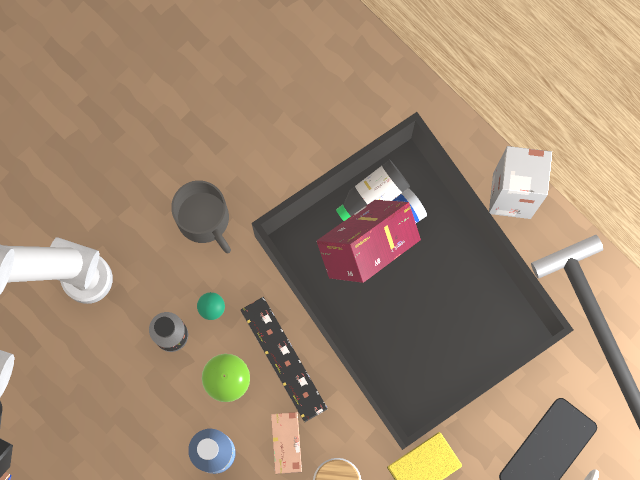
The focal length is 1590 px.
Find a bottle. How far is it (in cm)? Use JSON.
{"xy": [211, 451], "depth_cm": 226.3}
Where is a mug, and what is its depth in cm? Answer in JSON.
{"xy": [201, 213], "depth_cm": 247.5}
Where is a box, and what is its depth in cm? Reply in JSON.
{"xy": [520, 182], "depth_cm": 228.9}
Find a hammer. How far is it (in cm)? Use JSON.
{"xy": [592, 311], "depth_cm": 242.7}
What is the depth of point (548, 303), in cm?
233.4
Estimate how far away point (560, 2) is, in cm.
329.0
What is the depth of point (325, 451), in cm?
241.7
